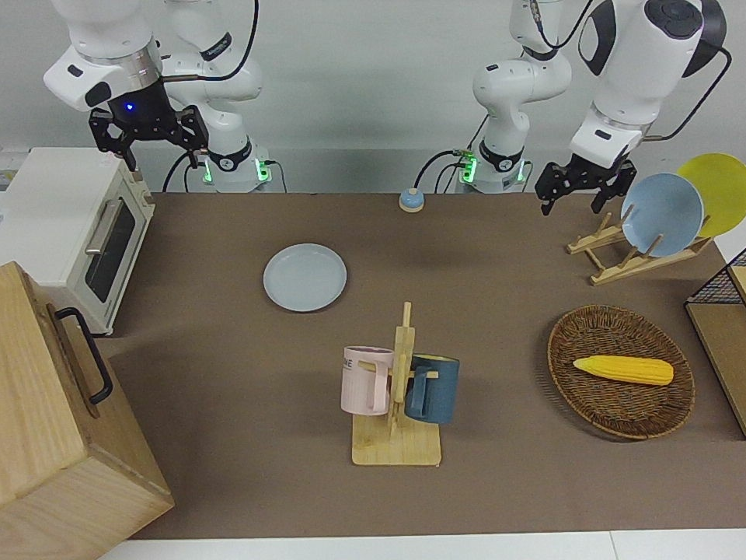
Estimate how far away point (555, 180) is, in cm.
76.3
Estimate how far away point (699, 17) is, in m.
0.560
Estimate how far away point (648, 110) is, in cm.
63.2
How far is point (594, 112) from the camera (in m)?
0.670
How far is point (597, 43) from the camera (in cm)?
64.4
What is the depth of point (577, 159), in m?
0.737
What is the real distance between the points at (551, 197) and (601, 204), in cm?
10.1
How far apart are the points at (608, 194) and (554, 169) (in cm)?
12.1
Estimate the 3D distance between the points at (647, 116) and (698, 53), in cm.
11.4
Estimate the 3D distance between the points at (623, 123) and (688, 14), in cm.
13.5
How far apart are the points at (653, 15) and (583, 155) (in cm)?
17.6
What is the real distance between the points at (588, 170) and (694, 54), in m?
0.193
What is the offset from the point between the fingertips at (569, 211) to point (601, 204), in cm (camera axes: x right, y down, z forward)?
4.6, -0.9, -2.3
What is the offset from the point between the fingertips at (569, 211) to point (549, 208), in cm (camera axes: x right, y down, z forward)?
-4.6, -0.1, -2.8
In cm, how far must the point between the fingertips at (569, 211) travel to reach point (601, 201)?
5.4
